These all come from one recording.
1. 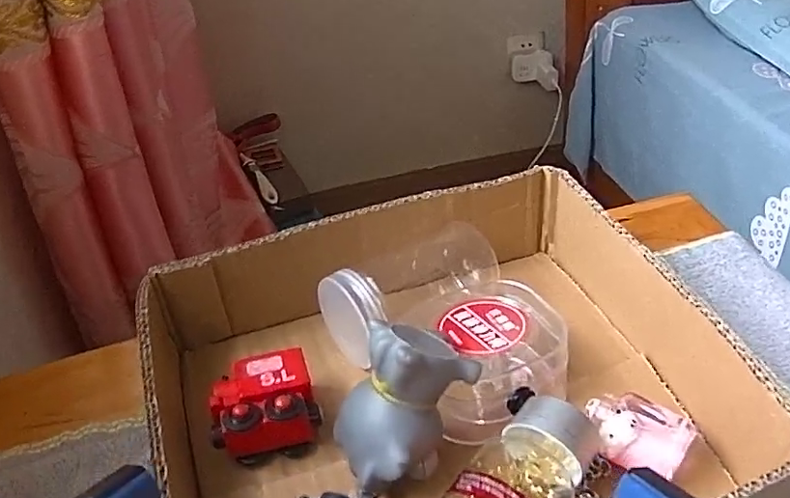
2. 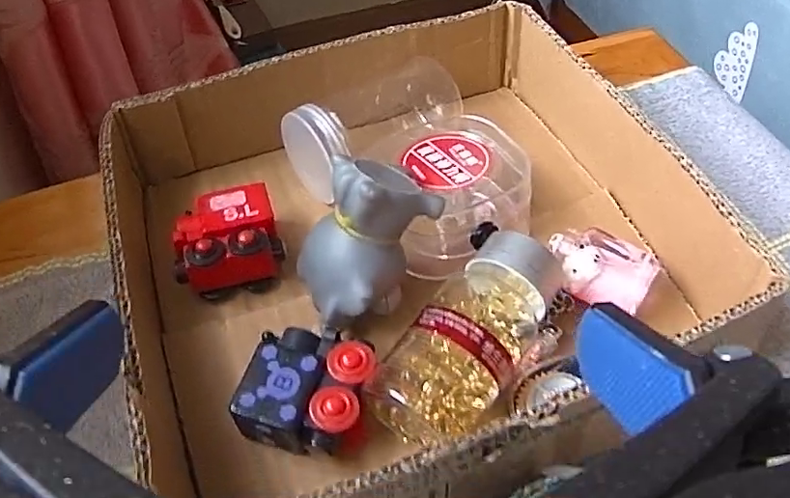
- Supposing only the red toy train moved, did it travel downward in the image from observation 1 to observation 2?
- No
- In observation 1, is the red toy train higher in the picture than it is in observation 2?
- No
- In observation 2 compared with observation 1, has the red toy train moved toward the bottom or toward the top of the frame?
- Toward the top
